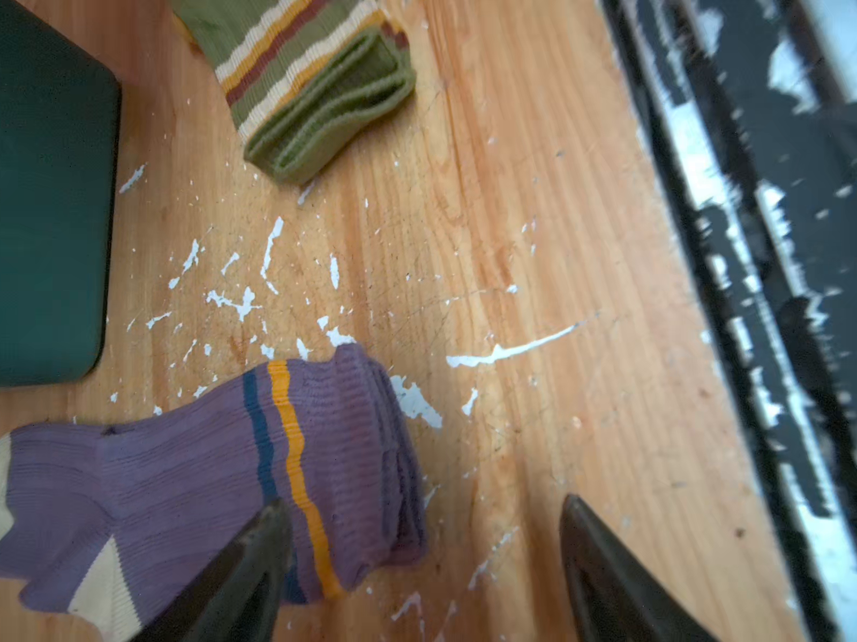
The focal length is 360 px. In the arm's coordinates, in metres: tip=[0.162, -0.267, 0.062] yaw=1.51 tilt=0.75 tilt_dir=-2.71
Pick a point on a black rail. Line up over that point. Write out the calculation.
Black rail: pixel (789, 279)
Spot straight below the gripper: (469, 472)
Offset right in the image: about 0.105 m
Offset up in the image: about 0.060 m
Image right, in the arm's axes = (cos(yaw), sin(yaw)) = (cos(1.51), sin(1.51)) = (0.061, 0.998)
Image up, in the arm's axes = (-sin(yaw), cos(yaw)) = (-0.998, 0.061)
Move = offset right * image right + offset up * image up = 0.105 * (0.061, 0.998) + 0.060 * (-0.998, 0.061) = (-0.053, 0.108) m
New position = tip + move = (0.162, -0.267) + (-0.053, 0.108) = (0.109, -0.159) m
Length of the move = sqrt((-0.053)^2 + 0.108^2) = 0.120 m
Already lined up (within 0.02 m)? 0.120 >= 0.02, so no
